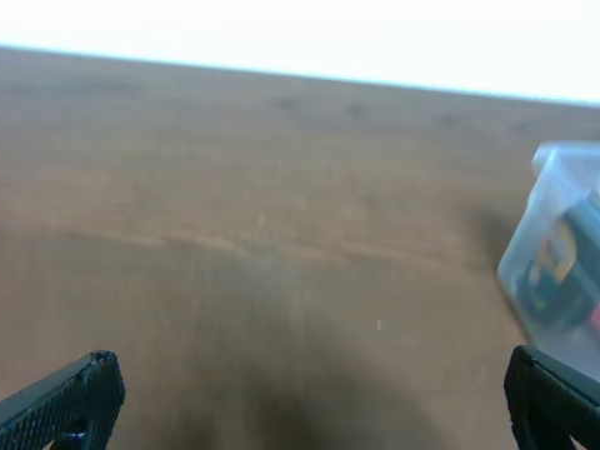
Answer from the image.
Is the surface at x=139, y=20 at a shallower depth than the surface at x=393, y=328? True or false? false
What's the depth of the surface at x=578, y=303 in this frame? 22.0 cm
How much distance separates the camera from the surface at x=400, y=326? 26.0 cm
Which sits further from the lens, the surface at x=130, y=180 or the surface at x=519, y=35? the surface at x=519, y=35
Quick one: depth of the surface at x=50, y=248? 28.6 cm
